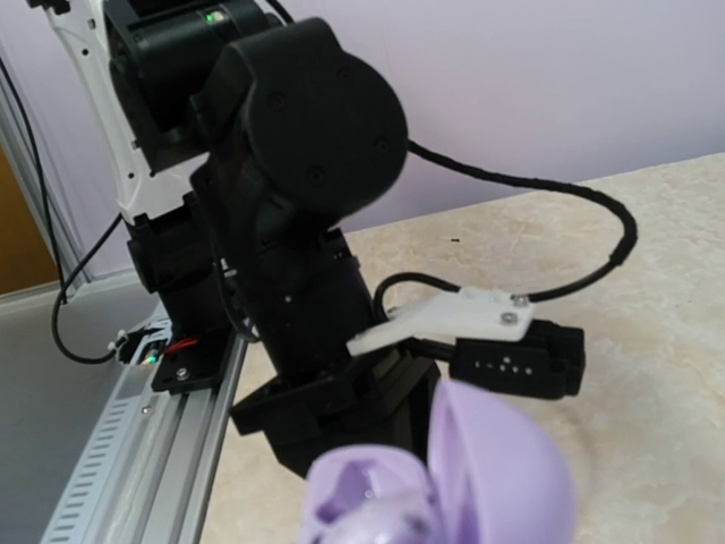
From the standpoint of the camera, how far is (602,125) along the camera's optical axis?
0.713 meters

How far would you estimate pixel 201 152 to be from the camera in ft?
0.840

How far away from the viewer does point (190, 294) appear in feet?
1.799

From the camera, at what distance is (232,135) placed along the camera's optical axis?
0.214 m

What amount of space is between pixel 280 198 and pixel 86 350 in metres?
0.532

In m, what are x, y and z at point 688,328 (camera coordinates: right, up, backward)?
(0.260, -0.044, -0.416)

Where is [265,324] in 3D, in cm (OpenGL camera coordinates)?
(-4.0, -2.3, -25.4)

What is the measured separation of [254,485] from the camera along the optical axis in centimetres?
38.8

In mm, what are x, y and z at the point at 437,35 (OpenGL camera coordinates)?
(97, 284, -661)

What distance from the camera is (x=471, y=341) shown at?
0.227 metres

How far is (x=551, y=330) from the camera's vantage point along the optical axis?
22.3cm

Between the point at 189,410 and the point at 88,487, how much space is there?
0.349 feet

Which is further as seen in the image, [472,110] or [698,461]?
[472,110]

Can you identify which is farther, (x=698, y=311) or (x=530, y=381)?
(x=698, y=311)

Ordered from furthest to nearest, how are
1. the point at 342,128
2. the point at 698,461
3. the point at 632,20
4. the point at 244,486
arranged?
the point at 632,20 > the point at 244,486 > the point at 698,461 > the point at 342,128

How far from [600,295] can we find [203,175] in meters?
0.370

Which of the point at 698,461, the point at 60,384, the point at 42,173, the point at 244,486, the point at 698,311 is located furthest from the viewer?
the point at 42,173

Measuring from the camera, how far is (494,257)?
587 mm

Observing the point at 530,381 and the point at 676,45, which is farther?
the point at 676,45

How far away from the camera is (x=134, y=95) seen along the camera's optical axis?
0.791 feet

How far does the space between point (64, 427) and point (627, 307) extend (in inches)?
20.30

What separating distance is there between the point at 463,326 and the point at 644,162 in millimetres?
644

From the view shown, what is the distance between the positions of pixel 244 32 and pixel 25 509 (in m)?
0.400
